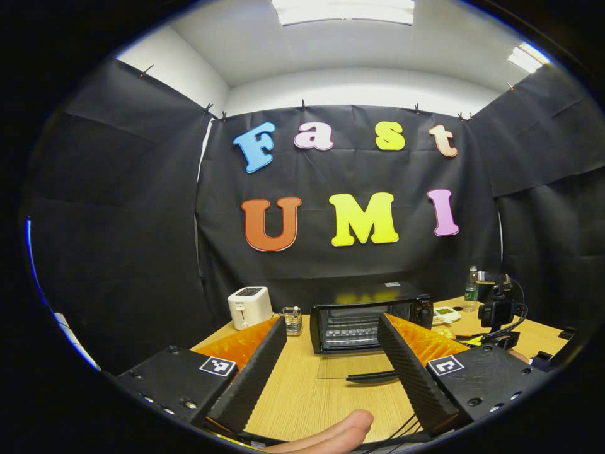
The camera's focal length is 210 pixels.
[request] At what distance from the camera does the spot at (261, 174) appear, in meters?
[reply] approximately 1.076 m
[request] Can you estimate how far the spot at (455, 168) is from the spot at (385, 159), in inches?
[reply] approximately 18.4 in
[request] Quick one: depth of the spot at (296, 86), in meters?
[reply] approximately 1.341 m
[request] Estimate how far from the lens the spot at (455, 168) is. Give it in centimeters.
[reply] approximately 91.7 cm
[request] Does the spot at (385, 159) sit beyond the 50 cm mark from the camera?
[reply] yes
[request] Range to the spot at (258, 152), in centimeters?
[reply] approximately 111.0 cm
